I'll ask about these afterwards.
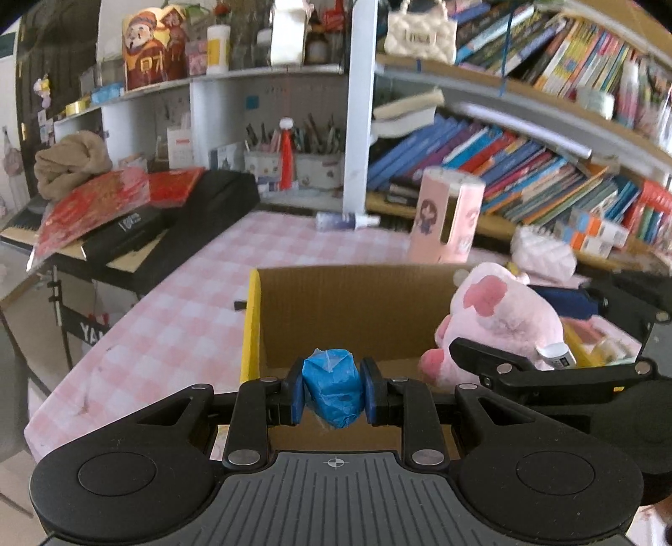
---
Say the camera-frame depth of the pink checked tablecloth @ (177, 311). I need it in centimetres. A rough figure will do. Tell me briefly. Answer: The camera is 36 centimeters from the pink checked tablecloth @ (177, 311).
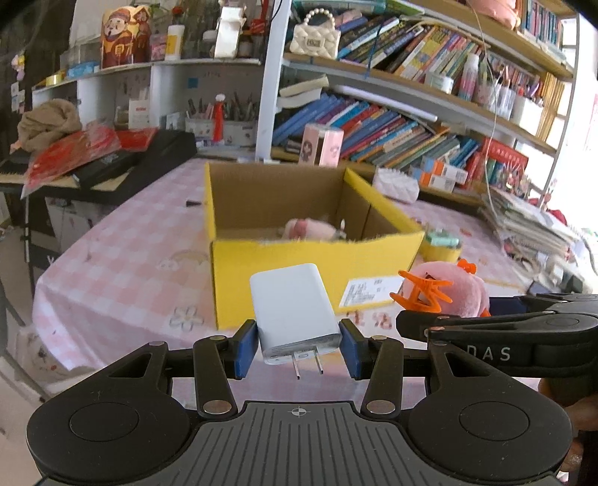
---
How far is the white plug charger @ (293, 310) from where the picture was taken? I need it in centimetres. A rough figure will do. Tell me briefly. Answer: Maybe 14 centimeters.
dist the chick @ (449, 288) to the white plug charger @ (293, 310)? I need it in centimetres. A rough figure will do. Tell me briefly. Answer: About 11 centimeters, straight-line.
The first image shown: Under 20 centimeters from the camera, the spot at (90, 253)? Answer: no
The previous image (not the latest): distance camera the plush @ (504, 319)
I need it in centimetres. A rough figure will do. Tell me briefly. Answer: Around 13 centimeters.
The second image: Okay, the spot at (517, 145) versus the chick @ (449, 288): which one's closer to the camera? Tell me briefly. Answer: The chick @ (449, 288), I think.
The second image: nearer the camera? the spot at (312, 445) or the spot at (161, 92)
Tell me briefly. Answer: Pretty sure it's the spot at (312, 445).
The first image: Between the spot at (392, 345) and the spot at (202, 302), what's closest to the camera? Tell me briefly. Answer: I'd say the spot at (392, 345).
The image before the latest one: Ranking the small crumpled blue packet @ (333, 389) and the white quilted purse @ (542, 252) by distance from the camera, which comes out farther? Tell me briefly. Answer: The white quilted purse, I'd say.
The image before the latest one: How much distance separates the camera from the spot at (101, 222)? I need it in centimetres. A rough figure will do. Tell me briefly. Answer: Its depth is about 48 centimeters.
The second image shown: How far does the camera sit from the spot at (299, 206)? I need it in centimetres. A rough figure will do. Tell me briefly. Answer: It's about 46 centimeters away.
